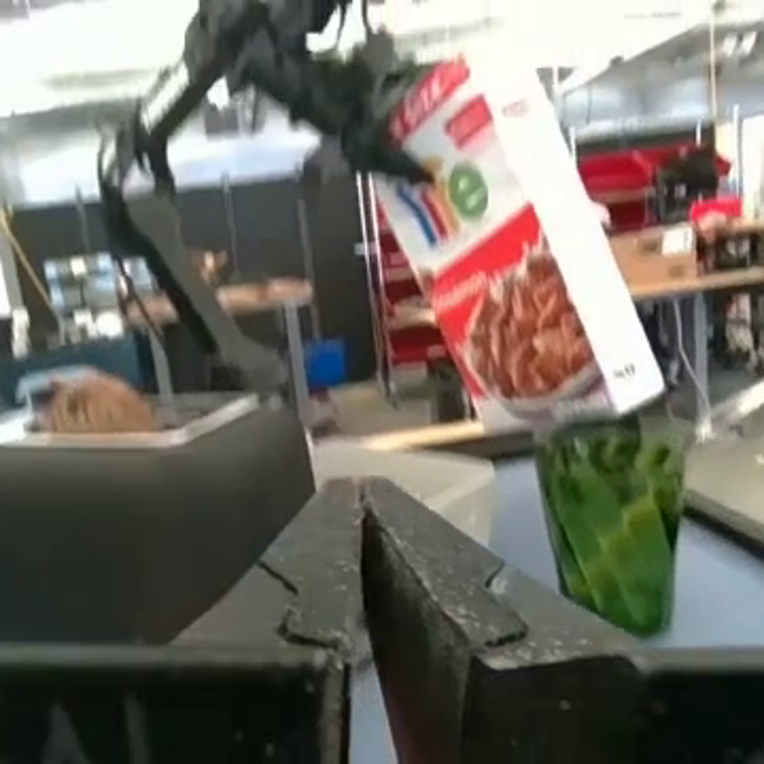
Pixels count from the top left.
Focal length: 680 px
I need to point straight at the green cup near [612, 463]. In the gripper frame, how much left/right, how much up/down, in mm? right by 191 mm; down by 139 mm
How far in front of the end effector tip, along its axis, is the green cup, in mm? 283 mm
